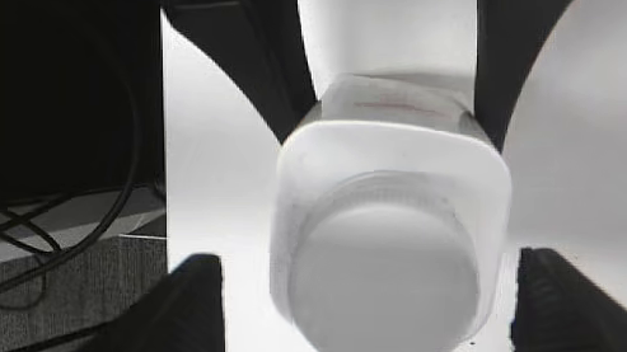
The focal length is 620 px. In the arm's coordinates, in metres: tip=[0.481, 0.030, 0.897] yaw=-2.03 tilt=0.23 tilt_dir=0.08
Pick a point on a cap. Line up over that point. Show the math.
Cap: pixel (380, 286)
Going straight down, the gripper lands at: (372, 294)
Offset right in the image ~ 0.001 m
Offset up in the image ~ 0.002 m
Image right, in the arm's axes = (cos(yaw), sin(yaw)) = (cos(-2.03), sin(-2.03)) = (-0.443, -0.896)
Image up, in the arm's axes = (-sin(yaw), cos(yaw)) = (0.896, -0.443)
Move = offset right * image right + offset up * image up = 0.001 * (-0.443, -0.896) + 0.002 * (0.896, -0.443) = (0.001, -0.002) m
New position = tip + move = (0.481, 0.030) + (0.001, -0.002) = (0.482, 0.028) m
Distance to move = sqrt(0.001**2 + (-0.002)**2) = 0.002 m
Lined up already (within 0.02 m)? 0.002 < 0.02, so yes
